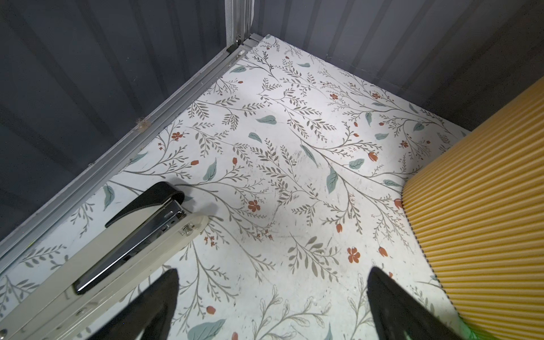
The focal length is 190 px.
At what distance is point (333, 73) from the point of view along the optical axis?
39.0cm

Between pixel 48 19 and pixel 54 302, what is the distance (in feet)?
0.746

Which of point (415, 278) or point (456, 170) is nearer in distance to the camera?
point (456, 170)

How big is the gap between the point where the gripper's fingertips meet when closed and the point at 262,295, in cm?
11.6

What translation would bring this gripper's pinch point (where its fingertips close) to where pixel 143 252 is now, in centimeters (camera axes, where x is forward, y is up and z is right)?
(6.5, -1.3, -10.7)

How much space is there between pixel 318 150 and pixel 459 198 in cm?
16.3

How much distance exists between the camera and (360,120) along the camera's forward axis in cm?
33.6

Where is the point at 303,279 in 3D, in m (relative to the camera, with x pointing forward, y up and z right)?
(0.202, -0.108, 0.033)

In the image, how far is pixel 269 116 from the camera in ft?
1.000

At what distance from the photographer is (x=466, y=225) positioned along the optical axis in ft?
0.630

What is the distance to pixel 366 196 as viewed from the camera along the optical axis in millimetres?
264

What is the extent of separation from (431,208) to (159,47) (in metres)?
0.426

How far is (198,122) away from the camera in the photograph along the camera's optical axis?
276 mm

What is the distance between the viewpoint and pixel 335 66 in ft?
1.403

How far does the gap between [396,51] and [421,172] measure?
9.48 inches

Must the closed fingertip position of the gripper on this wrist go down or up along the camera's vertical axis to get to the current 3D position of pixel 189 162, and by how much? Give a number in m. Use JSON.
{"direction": "up", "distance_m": 0.059}

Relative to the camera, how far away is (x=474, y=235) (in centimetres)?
18.6

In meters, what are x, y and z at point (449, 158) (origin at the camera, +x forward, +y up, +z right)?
(0.212, 0.012, 0.197)

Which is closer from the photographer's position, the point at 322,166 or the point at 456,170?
the point at 456,170

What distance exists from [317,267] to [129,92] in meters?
0.337

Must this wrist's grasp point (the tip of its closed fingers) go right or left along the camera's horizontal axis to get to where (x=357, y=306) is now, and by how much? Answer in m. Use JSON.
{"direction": "right", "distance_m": 0.090}

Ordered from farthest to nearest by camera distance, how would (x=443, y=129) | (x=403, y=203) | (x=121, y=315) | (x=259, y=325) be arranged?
(x=443, y=129) > (x=403, y=203) > (x=259, y=325) > (x=121, y=315)

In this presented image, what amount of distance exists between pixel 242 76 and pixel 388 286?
13.54 inches

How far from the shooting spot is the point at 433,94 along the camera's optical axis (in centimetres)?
38.4

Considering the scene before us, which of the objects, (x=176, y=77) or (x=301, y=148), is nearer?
(x=301, y=148)

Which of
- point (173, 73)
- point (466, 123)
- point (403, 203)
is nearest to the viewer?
point (403, 203)

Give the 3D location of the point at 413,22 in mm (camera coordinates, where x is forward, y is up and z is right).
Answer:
(324, 234, 240)
